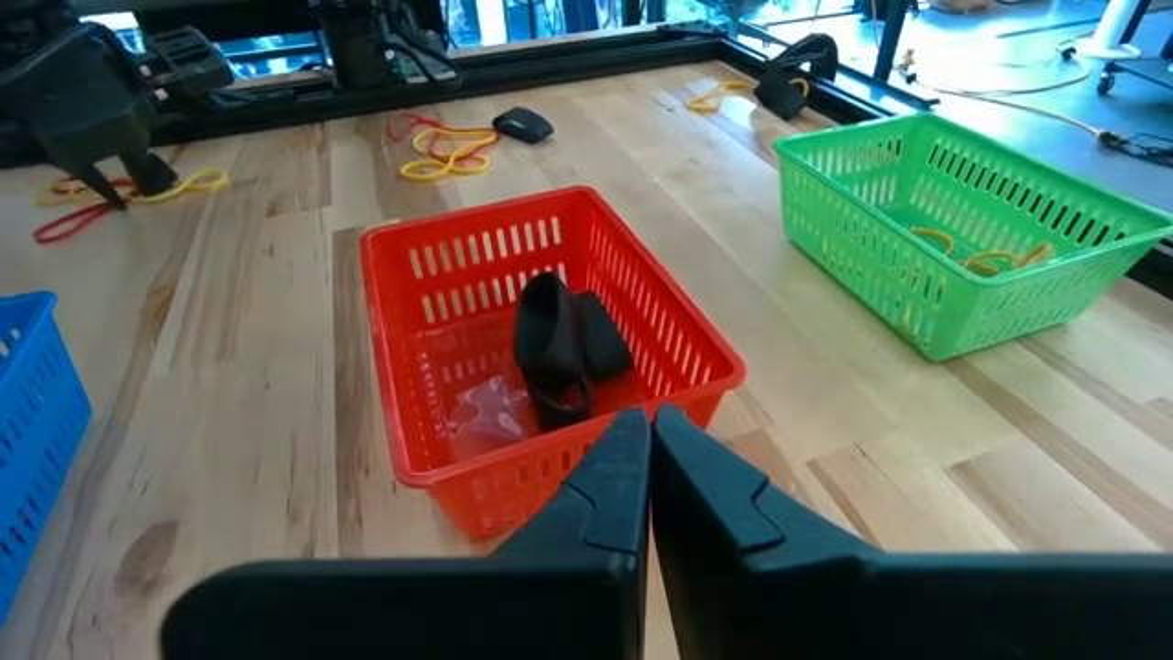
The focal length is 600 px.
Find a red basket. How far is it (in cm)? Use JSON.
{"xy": [449, 264], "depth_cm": 28.9}
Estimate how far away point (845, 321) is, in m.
0.298
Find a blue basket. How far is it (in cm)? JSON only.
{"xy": [43, 395], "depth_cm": 22.8}
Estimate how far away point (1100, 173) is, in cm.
221.6
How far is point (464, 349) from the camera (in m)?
0.290
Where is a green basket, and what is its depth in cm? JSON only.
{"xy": [886, 176], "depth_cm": 36.6}
